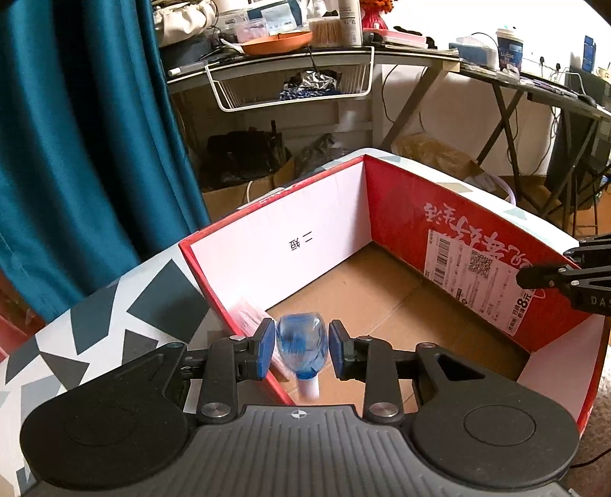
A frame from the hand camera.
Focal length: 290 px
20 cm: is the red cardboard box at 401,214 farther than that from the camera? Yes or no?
Yes
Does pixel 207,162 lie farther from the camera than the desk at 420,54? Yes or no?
Yes
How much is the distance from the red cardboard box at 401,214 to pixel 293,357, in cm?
22.1 cm
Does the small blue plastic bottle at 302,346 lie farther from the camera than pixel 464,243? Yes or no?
No
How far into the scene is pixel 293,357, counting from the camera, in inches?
5.1 in
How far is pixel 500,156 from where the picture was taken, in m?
1.169 m
